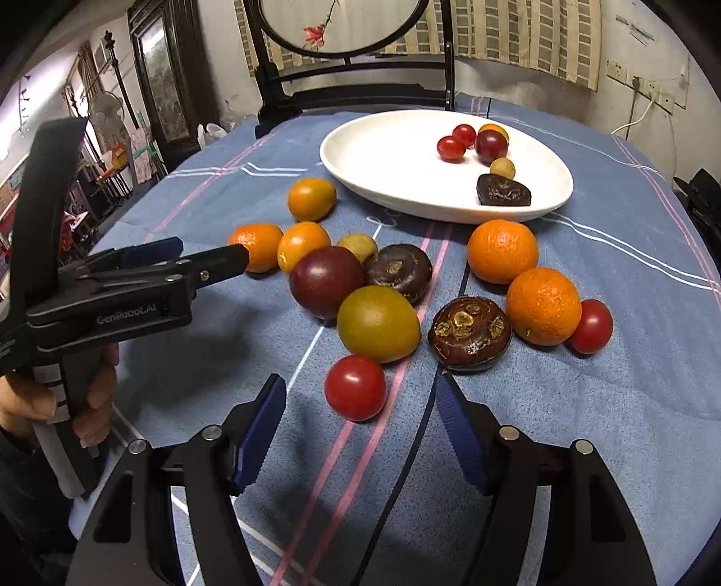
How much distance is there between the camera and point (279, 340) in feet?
0.520

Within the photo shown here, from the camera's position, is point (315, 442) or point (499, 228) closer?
point (315, 442)

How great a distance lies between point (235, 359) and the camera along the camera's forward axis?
0.153 m

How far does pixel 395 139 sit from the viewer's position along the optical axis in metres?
0.294

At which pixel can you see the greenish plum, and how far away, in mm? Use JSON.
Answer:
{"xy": [379, 324], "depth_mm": 123}

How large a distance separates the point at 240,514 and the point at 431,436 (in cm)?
10.3

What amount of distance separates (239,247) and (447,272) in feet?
0.420

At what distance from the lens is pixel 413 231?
201 mm

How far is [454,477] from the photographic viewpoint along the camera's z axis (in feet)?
0.336

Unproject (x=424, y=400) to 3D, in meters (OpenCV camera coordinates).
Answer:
(0.030, 0.046, 0.128)

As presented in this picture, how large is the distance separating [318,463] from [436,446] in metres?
0.055

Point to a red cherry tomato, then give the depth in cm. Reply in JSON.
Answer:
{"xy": [356, 388], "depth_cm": 11.1}

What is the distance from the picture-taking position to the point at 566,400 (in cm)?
11.2

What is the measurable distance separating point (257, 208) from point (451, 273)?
19.4 centimetres

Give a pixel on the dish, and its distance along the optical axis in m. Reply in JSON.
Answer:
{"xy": [361, 149], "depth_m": 0.279}

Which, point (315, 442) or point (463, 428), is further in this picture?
point (315, 442)

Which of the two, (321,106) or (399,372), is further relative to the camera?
(321,106)

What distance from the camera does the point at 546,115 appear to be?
15.34 inches

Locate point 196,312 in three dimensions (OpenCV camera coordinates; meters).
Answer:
(-0.123, 0.004, 0.180)

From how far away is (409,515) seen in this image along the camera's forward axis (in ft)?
0.311

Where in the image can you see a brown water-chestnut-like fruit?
[470,333]
